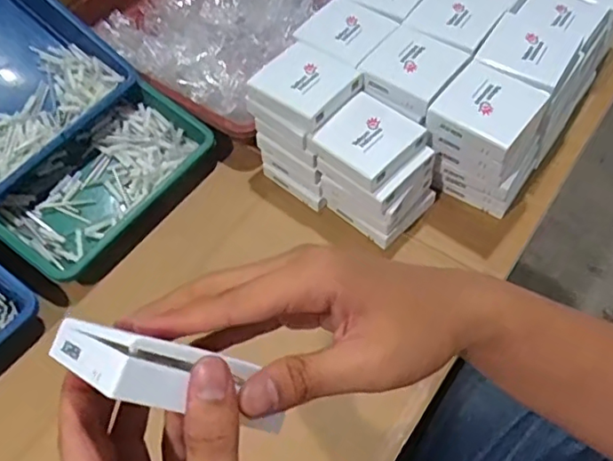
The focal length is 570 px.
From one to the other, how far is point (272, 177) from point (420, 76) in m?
0.199

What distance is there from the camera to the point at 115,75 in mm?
658

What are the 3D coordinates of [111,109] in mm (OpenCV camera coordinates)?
(-229, -141, 668)

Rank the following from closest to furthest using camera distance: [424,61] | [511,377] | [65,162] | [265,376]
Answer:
[265,376], [511,377], [424,61], [65,162]

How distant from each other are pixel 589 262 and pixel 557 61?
101.0 centimetres

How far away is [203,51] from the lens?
707 mm

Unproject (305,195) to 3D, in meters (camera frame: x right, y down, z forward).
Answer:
(-0.001, -0.039, 0.637)

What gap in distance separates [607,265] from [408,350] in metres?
1.425

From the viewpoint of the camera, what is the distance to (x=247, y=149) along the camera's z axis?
0.686 m

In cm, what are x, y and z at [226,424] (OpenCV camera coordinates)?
(-3.2, 7.7, 22.7)

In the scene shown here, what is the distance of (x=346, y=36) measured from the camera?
0.605 m

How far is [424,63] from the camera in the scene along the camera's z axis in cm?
57.7

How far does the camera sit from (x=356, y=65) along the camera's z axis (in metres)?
0.589

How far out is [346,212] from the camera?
612mm

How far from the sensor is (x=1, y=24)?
0.667 metres

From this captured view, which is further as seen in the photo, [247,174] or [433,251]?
[247,174]

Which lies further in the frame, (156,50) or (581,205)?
(581,205)

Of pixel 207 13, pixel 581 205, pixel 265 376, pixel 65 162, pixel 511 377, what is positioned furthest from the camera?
pixel 581 205

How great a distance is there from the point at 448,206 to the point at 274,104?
222mm

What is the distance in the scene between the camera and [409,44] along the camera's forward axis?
0.592m

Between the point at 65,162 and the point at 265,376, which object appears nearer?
the point at 265,376

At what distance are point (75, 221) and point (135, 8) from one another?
34.9 centimetres

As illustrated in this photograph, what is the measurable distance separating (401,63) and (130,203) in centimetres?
32.7
